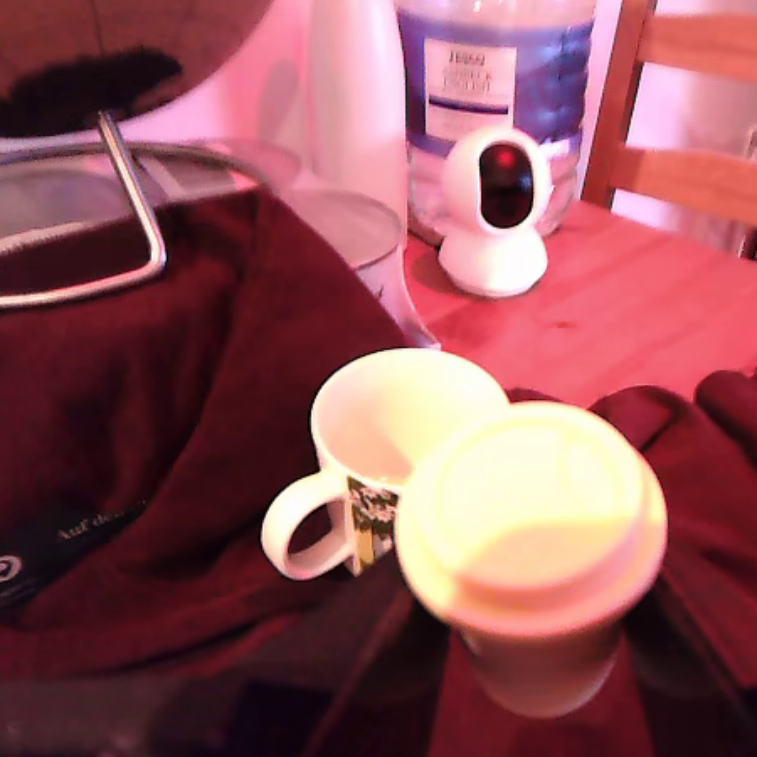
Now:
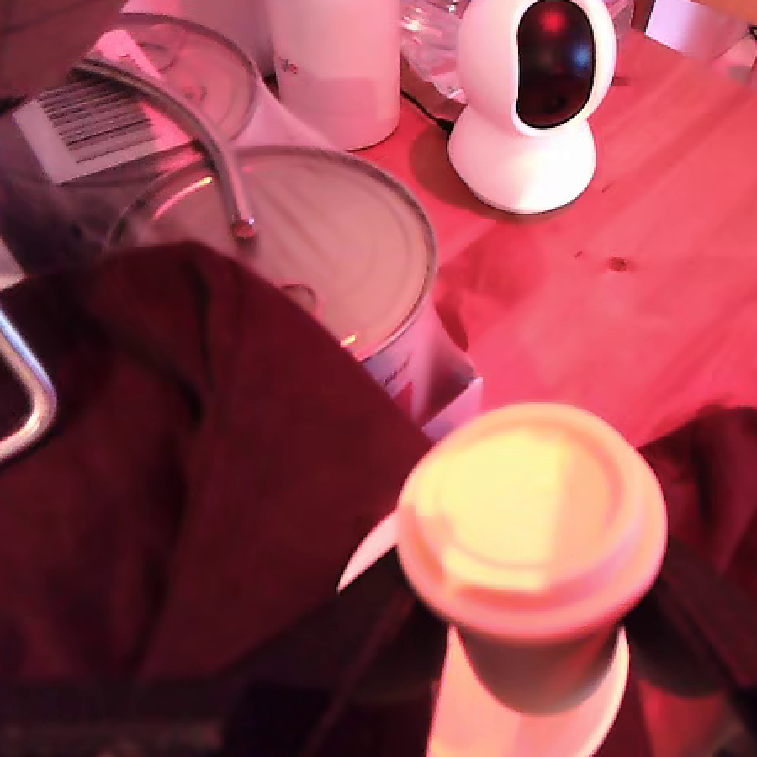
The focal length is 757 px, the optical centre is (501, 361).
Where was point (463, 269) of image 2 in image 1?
[444, 325]
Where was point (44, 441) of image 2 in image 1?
[153, 280]
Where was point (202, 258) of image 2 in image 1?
[256, 193]
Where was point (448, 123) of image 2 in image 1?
[439, 244]
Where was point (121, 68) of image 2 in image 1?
[219, 153]
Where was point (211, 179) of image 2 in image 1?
hidden
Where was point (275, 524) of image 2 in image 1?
[282, 341]
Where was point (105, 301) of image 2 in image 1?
[198, 215]
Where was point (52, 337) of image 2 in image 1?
[166, 232]
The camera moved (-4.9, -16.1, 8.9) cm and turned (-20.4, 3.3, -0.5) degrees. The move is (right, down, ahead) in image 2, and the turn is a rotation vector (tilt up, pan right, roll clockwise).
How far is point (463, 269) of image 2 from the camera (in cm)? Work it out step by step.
Same point in image 1: (444, 325)
Lens distortion: small
Without the rotation = (444, 325) rotated by (20.4, -3.3, 0.5) degrees = (394, 36)
Shift in y = 36 - 269 = -233 px
Pixels from centre = 36 - 361 = -325 px
Depth = (focal length × move down - pixels from centre × move ahead) / shift = (757 × (-16.1) - (-325) × 8.9) / (-233) = (-12187.7 - (-2892.5)) / (-233) = -9295.2 / (-233) = 39.9 cm
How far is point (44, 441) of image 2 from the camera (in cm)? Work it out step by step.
Same point in image 1: (153, 280)
Lens distortion: small
Without the rotation = (153, 280) rotated by (20.4, -3.3, 0.5) degrees = (57, -28)
Shift in y = -28 - 441 = -469 px
Pixels from centre = -28 - 361 = -389 px
Depth = (focal length × move down - pixels from centre × move ahead) / shift = (757 × (-16.1) - (-389) × 8.9) / (-469) = (-12187.7 - (-3462.1)) / (-469) = -8725.6 / (-469) = 18.6 cm
